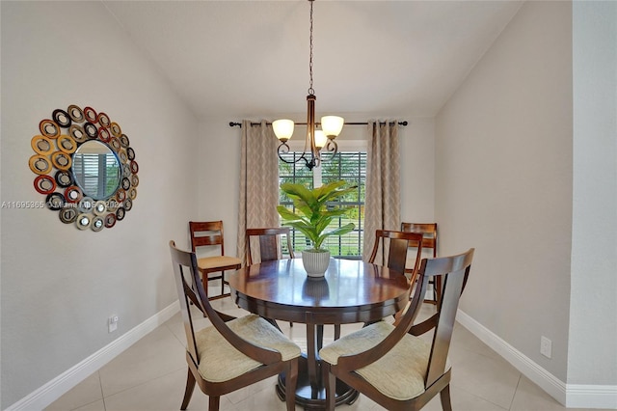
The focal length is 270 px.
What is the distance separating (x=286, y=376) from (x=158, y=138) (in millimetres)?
2605

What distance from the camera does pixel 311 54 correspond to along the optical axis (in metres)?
2.63

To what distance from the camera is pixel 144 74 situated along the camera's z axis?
261 centimetres

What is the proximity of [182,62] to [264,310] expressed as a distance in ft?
8.67

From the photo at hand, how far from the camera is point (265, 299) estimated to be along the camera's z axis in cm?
134

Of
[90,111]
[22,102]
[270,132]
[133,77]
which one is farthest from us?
[270,132]

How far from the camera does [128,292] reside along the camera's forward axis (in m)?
2.41

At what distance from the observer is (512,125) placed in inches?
84.7

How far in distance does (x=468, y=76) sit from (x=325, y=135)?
6.09ft

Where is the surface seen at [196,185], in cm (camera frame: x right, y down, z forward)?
(-155, -27, 377)

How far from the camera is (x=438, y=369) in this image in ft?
3.96

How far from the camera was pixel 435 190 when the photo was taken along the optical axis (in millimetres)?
3654

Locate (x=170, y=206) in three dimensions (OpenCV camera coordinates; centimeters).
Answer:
(-155, 2, 307)

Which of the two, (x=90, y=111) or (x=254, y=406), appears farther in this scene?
(x=90, y=111)

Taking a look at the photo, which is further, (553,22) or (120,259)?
(120,259)

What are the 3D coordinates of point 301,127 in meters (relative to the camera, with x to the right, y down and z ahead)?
(-0.10, -1.06, 3.74)

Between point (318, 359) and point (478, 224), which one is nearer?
point (318, 359)

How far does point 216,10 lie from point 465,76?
2.48 m

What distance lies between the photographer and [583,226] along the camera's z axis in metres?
1.63

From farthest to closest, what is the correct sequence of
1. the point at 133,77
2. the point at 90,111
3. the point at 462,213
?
the point at 462,213, the point at 133,77, the point at 90,111

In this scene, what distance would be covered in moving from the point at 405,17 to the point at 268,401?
9.77 feet

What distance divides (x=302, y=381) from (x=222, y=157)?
9.64ft

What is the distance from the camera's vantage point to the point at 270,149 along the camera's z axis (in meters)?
3.70
